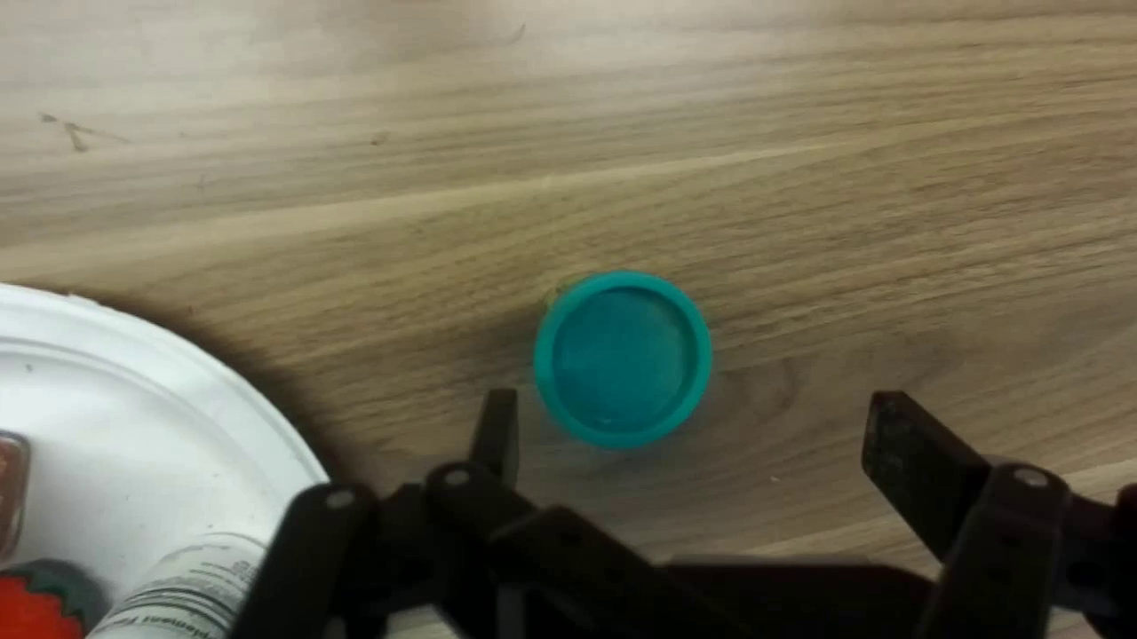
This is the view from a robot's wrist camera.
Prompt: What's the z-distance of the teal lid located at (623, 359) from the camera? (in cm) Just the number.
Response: 18.7

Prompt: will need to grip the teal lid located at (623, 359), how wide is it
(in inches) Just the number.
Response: 2.0

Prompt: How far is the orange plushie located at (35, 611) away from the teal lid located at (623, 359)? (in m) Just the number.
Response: 0.192

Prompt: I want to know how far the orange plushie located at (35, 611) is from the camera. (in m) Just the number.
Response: 0.196

